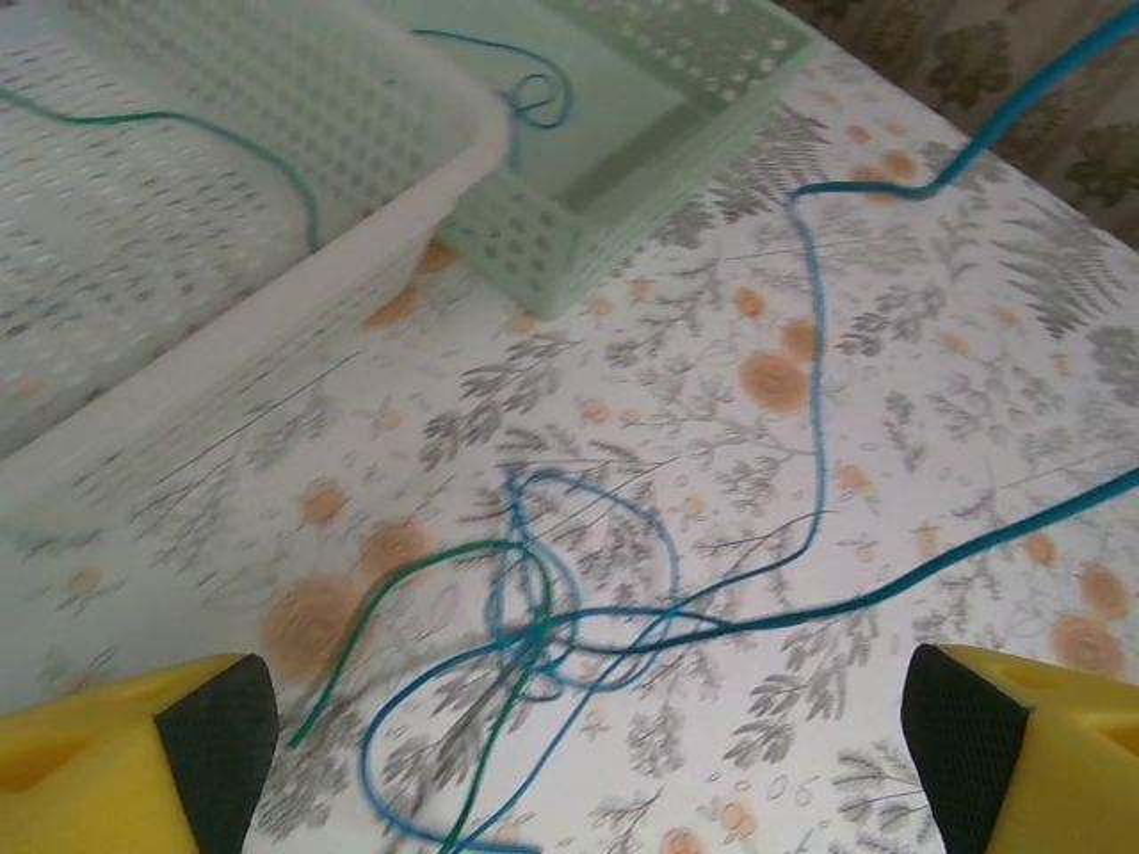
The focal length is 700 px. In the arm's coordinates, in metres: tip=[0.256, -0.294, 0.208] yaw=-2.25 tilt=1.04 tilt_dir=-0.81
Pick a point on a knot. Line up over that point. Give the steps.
Knot: at (534, 632)
Where the gripper would land: (476, 804)
Gap right in the image ≈ 0.020 m
Gap up in the image ≈ 0.063 m
Image right, in the arm's axes = (cos(yaw), sin(yaw)) = (cos(-2.25), sin(-2.25)) = (-0.628, -0.778)
Image up, in the arm's axes = (-sin(yaw), cos(yaw)) = (0.778, -0.628)
Move = gap right × image right + gap up × image up = 0.020 × (-0.628, -0.778) + 0.063 × (0.778, -0.628) = (0.036, -0.055) m
Goal = tip + move = (0.256, -0.294) + (0.036, -0.055) = (0.292, -0.349) m
Length of the move = √(0.036² + (-0.055)²) = 0.066 m
Lined up before moving (within 0.02 m)? 0.066 ≥ 0.02, so no
